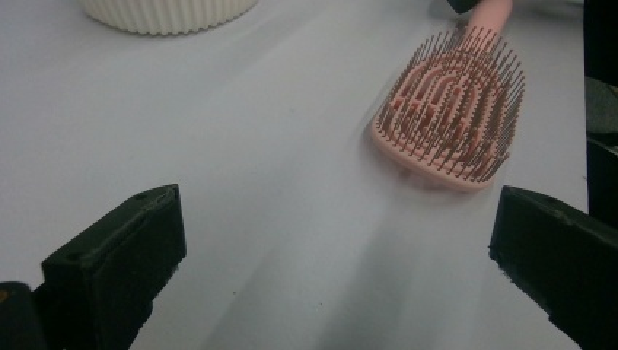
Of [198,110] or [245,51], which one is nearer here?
[198,110]

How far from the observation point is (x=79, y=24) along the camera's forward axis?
0.220 m

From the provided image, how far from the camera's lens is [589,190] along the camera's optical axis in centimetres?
19.4

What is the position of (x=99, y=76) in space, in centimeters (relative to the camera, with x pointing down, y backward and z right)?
(-6.1, -19.3, -12.9)

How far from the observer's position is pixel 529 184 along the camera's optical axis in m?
0.184

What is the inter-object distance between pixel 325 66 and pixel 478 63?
0.345 feet

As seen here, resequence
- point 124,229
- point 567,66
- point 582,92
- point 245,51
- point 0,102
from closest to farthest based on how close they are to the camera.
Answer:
point 124,229
point 0,102
point 245,51
point 582,92
point 567,66

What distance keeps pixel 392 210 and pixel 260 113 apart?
96 millimetres

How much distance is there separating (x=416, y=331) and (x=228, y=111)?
0.150 metres

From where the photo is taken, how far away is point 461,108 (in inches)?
7.63

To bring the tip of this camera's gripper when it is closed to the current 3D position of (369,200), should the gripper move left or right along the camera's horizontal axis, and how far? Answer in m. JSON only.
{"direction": "right", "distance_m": 0.022}

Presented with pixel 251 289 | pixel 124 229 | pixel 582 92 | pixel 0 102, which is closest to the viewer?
pixel 124 229

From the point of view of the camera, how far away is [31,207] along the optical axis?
14.1 cm

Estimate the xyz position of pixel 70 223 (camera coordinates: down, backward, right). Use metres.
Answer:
(0.021, -0.138, -0.105)

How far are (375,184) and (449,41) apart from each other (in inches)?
6.70

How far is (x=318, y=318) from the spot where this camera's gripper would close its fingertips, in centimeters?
5.3

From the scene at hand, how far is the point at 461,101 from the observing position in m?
0.196

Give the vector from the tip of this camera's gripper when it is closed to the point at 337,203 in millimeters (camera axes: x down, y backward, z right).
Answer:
(7, -48, 5)

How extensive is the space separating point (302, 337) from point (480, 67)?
0.203 metres

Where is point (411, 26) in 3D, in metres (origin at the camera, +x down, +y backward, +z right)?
(-0.130, -0.276, 0.090)

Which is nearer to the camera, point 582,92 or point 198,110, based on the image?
point 198,110

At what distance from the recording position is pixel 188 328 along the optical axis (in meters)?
0.120

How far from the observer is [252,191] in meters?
0.159

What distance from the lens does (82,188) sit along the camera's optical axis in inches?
5.85

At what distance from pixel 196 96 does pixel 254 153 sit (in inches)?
2.23

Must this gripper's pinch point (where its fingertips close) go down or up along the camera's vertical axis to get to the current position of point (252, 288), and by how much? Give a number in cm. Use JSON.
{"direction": "down", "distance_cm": 4.0}

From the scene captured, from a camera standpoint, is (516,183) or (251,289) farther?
(516,183)
